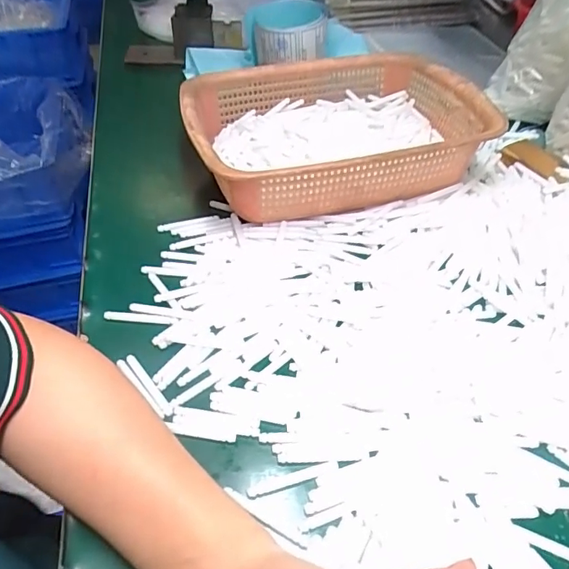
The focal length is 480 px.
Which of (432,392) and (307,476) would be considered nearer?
(307,476)

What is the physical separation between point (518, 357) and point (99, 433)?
0.963ft

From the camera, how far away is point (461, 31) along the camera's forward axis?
0.814m

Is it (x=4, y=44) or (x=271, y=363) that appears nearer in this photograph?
(x=271, y=363)

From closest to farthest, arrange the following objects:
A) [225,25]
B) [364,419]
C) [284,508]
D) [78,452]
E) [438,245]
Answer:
[78,452]
[284,508]
[364,419]
[438,245]
[225,25]

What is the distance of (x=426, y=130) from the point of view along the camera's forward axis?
52.6 centimetres

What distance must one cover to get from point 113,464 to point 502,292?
1.075 feet

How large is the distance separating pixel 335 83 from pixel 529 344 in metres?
0.360

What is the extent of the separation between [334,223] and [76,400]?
10.78 inches

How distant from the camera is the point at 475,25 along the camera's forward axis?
818 millimetres

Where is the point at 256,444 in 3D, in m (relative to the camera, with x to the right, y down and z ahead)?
(-0.019, 0.106, 0.320)

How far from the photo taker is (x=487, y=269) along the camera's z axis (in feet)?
1.383

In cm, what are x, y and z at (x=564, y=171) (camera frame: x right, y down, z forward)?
(28.3, -11.4, 48.5)

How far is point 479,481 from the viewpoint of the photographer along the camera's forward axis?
302mm

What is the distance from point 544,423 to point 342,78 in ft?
1.366

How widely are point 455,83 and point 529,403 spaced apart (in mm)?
339

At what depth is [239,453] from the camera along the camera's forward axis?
316 mm

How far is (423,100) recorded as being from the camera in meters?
0.540

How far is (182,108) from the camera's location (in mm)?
461

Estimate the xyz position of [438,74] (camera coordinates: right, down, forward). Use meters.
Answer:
(0.168, -0.228, 0.523)

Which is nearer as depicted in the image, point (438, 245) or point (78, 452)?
point (78, 452)

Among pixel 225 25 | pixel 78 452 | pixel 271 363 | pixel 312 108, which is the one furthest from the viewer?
pixel 225 25

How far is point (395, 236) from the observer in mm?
448
